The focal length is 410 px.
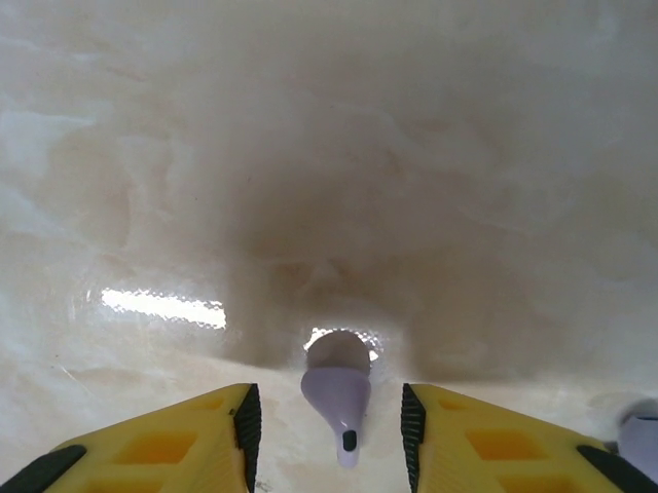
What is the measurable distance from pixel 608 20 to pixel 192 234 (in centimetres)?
9.1

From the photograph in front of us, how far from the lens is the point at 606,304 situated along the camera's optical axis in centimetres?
9.0

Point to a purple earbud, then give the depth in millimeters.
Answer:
(337,396), 92 millimeters

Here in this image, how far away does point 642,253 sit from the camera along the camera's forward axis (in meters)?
0.085

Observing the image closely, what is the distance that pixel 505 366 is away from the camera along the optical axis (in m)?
0.097

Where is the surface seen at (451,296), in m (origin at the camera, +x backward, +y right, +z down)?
(-0.092, 0.028, 0.010)

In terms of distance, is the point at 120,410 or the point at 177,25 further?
the point at 120,410

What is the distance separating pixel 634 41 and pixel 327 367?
0.090 metres

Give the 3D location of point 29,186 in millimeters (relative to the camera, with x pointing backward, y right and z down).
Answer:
(-91, -68, -15)

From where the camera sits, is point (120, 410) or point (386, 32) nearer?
point (386, 32)

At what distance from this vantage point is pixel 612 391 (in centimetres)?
9.8

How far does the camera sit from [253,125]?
8.2 cm

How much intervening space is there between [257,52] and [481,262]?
63 millimetres

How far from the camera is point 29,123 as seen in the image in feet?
0.281

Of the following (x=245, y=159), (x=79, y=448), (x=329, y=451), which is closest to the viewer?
(x=79, y=448)

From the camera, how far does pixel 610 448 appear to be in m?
0.103

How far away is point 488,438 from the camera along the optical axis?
7.0cm
